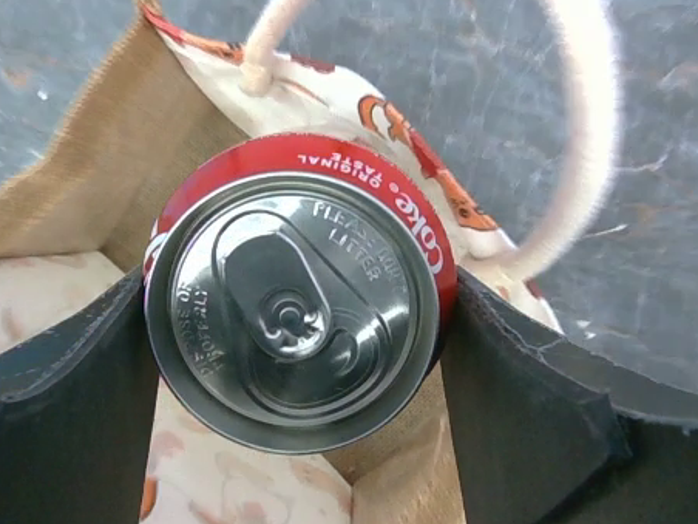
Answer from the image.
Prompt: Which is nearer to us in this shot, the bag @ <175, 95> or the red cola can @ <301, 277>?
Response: The red cola can

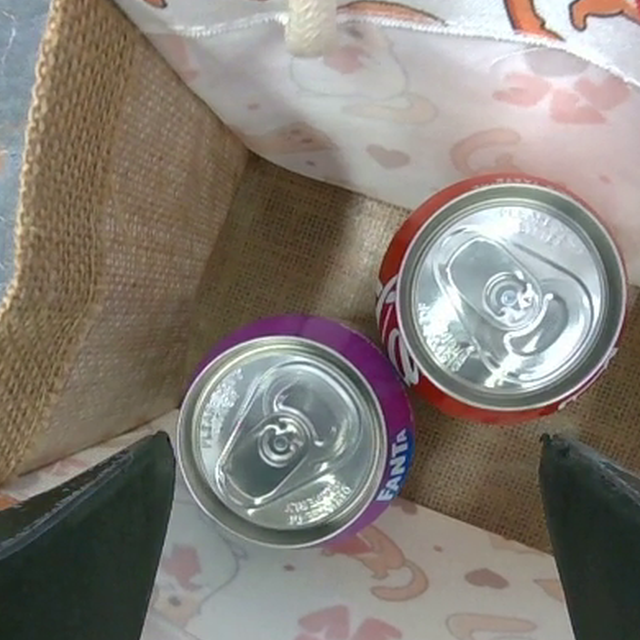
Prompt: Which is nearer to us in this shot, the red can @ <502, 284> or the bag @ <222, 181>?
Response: The red can

